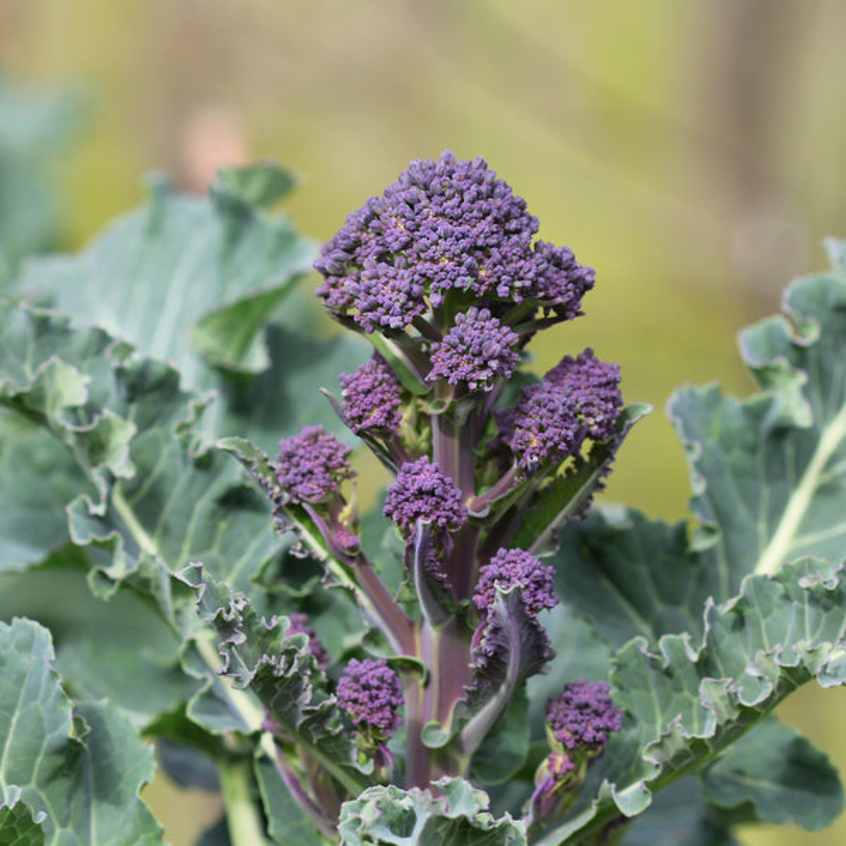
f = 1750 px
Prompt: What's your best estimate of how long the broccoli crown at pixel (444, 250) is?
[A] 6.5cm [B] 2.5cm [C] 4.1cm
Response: [A] 6.5cm

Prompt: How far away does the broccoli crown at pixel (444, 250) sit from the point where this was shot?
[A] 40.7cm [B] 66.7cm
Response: [A] 40.7cm

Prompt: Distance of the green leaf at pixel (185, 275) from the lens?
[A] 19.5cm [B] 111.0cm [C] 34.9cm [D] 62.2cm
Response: [D] 62.2cm

